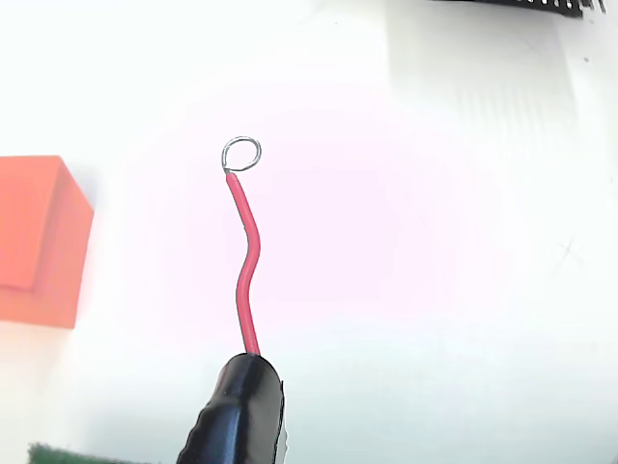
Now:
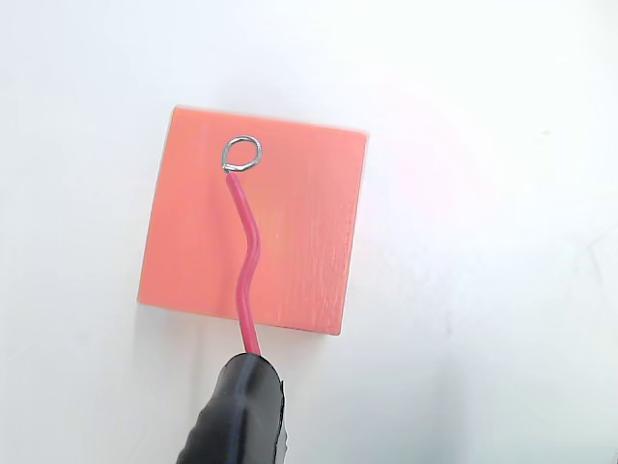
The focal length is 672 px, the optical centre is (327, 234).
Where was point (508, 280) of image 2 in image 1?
[215, 281]
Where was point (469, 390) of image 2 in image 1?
[184, 371]
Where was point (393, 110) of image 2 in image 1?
[130, 167]
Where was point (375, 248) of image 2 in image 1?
[110, 266]
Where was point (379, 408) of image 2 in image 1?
[111, 387]
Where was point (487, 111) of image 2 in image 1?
[202, 156]
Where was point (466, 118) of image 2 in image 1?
[185, 164]
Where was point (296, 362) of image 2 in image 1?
[54, 352]
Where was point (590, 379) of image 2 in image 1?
[303, 362]
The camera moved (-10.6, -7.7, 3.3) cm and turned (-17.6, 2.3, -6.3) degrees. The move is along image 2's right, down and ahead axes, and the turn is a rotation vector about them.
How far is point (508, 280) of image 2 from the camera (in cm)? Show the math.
In image 1: (215, 281)
Lens distortion: too large to triangulate
Estimated depth: about 20.5 cm
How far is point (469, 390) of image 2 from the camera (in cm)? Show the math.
In image 1: (184, 371)
Lens distortion: too large to triangulate
Estimated depth: about 19.9 cm
